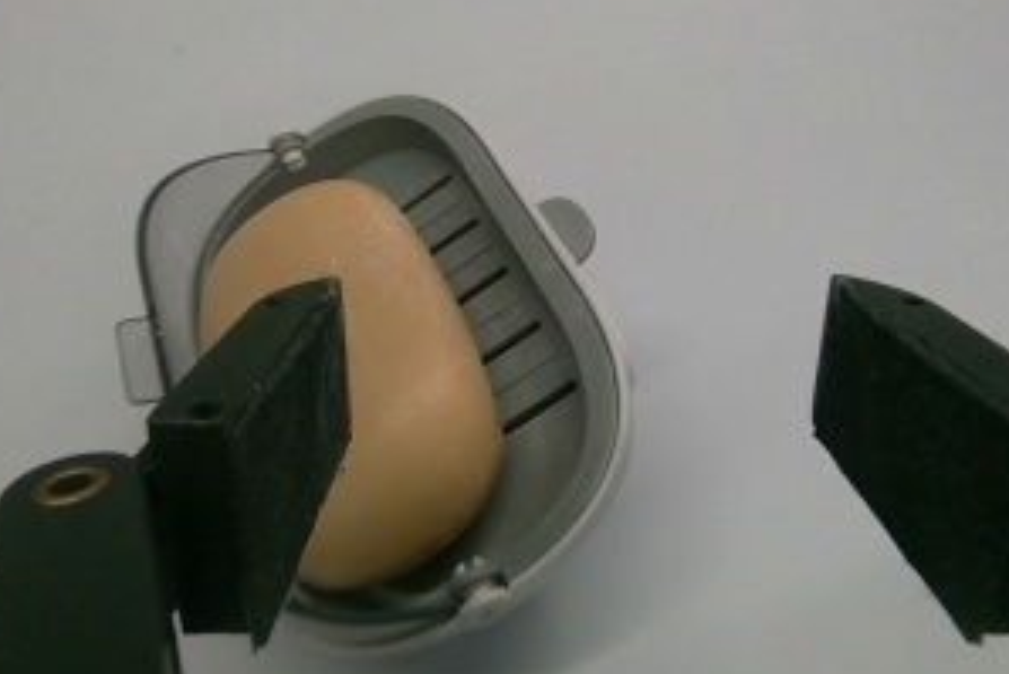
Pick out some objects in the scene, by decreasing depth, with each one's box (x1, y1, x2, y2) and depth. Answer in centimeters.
- gray plastic soap dish: [119, 98, 630, 654]; 16.3 cm
- orange soap bar: [200, 180, 504, 589]; 13.7 cm

